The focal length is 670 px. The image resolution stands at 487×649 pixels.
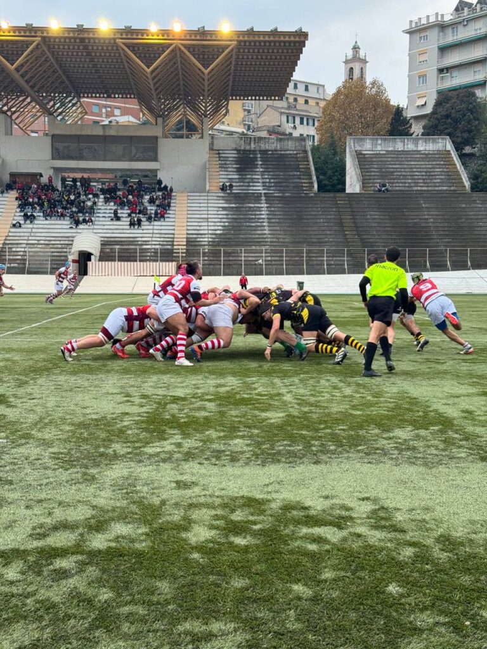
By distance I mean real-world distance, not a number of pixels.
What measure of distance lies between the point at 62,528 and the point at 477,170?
240ft

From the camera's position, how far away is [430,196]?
55.5m

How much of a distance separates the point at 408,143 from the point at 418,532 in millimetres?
66146

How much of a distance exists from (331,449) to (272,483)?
107 centimetres

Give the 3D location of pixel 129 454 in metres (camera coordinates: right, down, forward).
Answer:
(-0.94, 1.08, 5.54)

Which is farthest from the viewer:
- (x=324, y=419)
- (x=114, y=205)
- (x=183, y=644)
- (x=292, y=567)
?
(x=114, y=205)

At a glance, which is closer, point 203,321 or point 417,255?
point 203,321

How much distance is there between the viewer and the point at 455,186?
5978 centimetres

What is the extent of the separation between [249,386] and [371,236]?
42.8 metres

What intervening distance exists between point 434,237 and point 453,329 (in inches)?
1341

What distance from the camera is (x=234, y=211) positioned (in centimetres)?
5366

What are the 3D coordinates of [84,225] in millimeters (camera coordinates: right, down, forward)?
(-12093, -7525, 50844)

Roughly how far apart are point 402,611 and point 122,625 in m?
1.23

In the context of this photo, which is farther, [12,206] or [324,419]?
[12,206]

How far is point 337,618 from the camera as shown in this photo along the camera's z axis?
2920mm

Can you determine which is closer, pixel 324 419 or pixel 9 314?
pixel 324 419

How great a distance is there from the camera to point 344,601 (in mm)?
3059

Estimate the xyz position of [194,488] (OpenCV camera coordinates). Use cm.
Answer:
(-34, 114, 468)

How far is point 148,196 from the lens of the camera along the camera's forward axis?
57.6 meters

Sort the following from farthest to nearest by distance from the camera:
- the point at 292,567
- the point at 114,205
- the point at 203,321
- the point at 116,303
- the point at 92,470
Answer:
the point at 114,205 > the point at 116,303 > the point at 203,321 > the point at 92,470 > the point at 292,567

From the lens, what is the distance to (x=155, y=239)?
4956 cm

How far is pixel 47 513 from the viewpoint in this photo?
417cm

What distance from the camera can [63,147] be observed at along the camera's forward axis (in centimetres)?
6181
